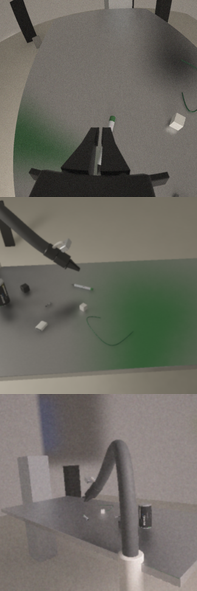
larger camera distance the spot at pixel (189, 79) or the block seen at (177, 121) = The spot at pixel (189, 79)
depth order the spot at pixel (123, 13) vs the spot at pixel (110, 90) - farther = The spot at pixel (123, 13)
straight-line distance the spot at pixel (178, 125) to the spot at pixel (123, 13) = 29.9 inches
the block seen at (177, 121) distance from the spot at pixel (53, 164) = 10.5 inches
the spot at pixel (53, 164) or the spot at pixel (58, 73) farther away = The spot at pixel (58, 73)
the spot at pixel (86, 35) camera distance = 18.7 inches
